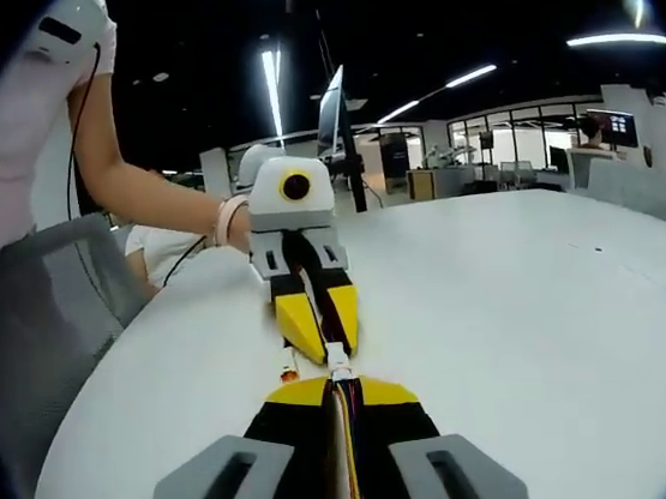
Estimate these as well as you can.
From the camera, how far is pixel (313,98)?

459.4 centimetres

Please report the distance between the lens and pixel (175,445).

8.5 centimetres

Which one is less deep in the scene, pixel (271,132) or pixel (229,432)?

pixel (229,432)

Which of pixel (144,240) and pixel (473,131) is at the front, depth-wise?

pixel (144,240)

